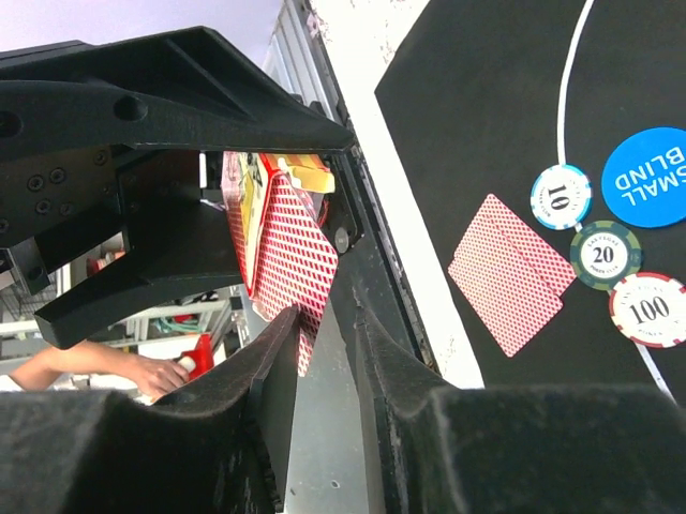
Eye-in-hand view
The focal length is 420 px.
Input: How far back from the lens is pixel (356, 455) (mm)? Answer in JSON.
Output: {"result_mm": 510}
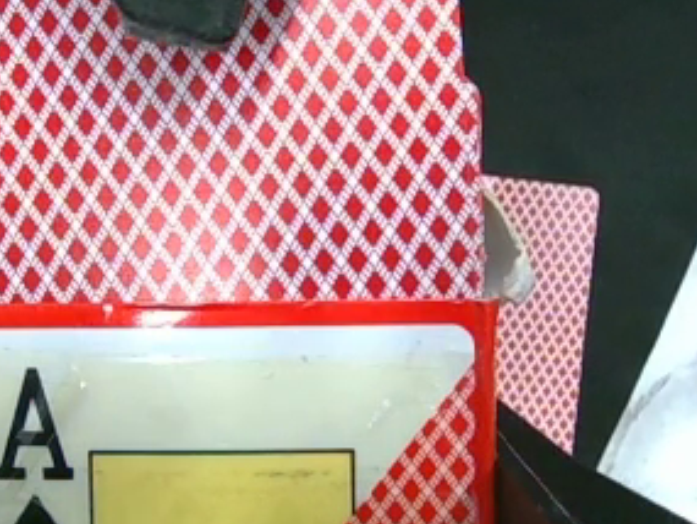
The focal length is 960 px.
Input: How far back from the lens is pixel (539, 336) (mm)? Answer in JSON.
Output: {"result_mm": 291}
